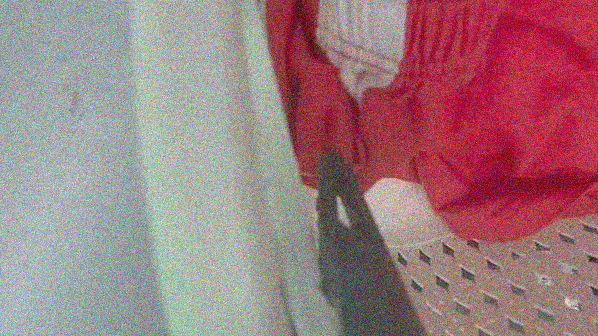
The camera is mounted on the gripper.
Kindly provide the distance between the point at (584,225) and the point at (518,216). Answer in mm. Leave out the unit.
55
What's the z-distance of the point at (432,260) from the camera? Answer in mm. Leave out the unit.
272
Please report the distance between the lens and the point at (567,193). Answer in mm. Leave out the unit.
249
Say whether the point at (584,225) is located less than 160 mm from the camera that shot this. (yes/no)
no
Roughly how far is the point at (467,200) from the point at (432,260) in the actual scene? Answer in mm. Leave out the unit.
40
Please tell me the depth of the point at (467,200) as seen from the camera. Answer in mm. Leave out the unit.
258
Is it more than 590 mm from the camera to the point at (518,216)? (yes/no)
no
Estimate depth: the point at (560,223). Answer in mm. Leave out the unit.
270
